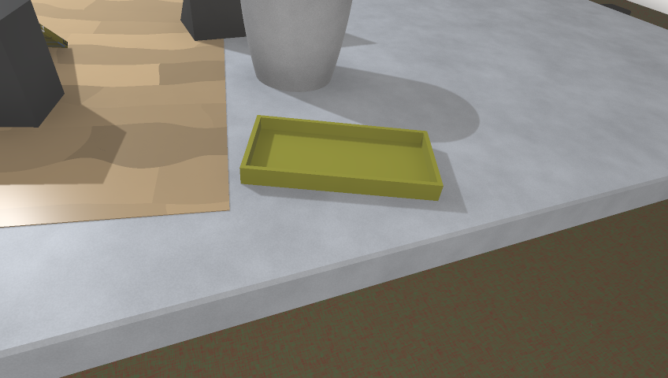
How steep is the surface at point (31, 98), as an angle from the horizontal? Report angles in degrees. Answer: 90°
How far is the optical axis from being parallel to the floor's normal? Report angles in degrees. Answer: 50°
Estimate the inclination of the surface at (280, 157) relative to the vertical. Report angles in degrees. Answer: 90°
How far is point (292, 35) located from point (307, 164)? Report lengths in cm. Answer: 10.9 centimeters
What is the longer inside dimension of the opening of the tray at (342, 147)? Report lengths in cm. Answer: 11.6 centimeters
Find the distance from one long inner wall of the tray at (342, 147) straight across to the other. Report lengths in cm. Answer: 5.6 centimeters
